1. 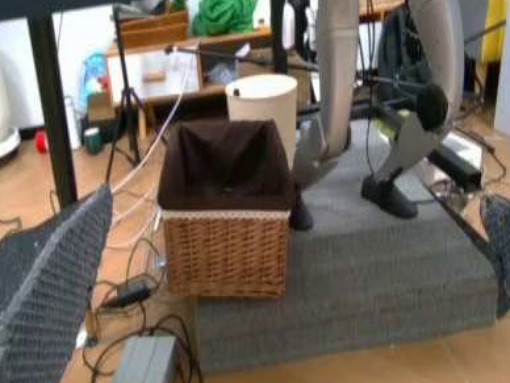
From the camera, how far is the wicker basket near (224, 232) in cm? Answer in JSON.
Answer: {"result_cm": 99}
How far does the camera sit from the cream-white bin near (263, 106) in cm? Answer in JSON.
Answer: {"result_cm": 136}
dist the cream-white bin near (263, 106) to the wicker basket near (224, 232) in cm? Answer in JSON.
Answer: {"result_cm": 47}
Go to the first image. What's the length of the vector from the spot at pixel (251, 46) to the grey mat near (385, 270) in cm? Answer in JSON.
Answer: {"result_cm": 142}
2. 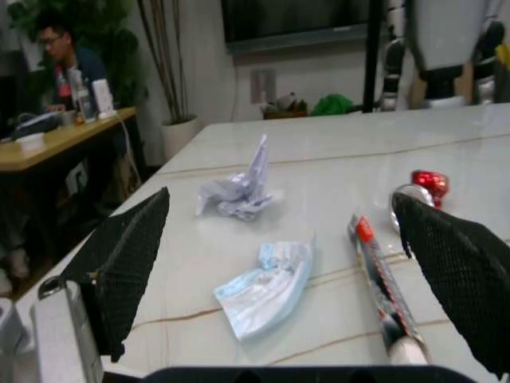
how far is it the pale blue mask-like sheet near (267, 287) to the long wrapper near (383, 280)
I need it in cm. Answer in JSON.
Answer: {"result_cm": 13}
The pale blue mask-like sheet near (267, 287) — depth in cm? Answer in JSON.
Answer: {"result_cm": 31}
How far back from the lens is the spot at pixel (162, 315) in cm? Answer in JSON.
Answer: {"result_cm": 30}
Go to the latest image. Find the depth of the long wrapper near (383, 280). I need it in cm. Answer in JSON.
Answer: {"result_cm": 26}
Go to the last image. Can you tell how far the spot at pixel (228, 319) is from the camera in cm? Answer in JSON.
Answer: {"result_cm": 29}
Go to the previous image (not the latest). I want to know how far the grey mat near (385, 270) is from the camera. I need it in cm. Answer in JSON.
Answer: {"result_cm": 111}
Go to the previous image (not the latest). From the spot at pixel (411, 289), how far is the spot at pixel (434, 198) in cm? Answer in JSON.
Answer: {"result_cm": 41}
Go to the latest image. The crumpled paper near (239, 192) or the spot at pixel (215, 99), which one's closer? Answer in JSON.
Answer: {"result": "crumpled paper near (239, 192)"}
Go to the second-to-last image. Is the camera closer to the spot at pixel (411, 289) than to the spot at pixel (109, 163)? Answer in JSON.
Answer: {"result": true}
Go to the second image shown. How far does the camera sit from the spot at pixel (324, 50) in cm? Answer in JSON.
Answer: {"result_cm": 227}
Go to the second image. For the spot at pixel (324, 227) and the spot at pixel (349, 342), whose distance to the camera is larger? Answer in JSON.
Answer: {"result": "spot at pixel (324, 227)"}
